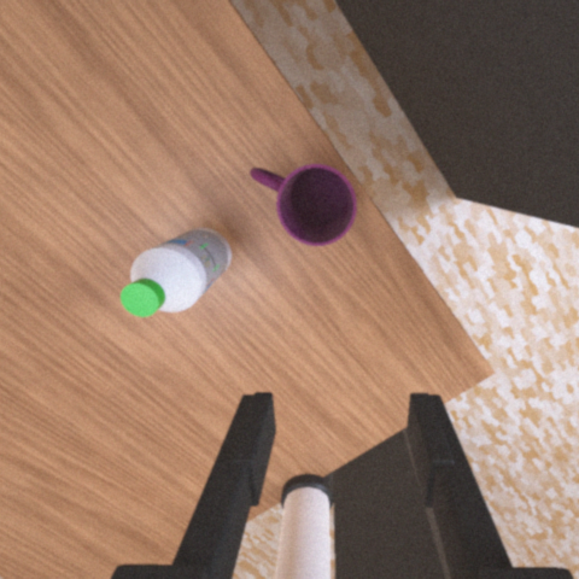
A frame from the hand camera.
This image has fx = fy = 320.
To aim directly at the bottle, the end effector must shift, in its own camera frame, up.
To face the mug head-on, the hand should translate 35 millimetres left and 60 millimetres up.
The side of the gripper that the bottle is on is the left.
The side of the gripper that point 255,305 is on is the left.
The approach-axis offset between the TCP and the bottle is 158 millimetres.
